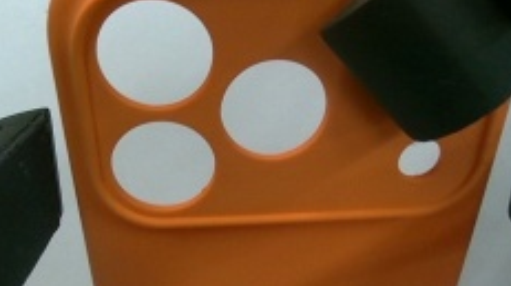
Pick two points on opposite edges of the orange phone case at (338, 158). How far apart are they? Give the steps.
Physical size ≈ 5.6 cm
Opposite edges: (71, 158), (492, 158)
Size in the image = 492 − 71 = 421 px
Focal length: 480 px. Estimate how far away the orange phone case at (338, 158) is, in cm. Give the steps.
Distance = focal length × physical size ÷ size in the image = 480 × 5.6 ÷ 421 = 6.4 cm
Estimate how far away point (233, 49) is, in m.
0.067
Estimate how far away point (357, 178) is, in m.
0.063
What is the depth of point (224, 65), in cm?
6.5
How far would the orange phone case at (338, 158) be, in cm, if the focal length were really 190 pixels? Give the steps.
Distance = focal length × physical size ÷ size in the image = 190 × 5.6 ÷ 421 = 2.5 cm
